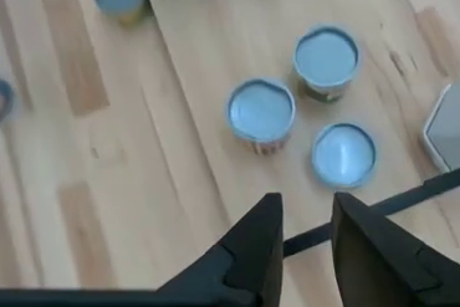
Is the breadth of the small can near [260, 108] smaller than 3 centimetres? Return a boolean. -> False
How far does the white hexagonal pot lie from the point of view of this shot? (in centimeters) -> 37.2 centimetres
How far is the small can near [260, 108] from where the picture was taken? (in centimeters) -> 38.9 centimetres
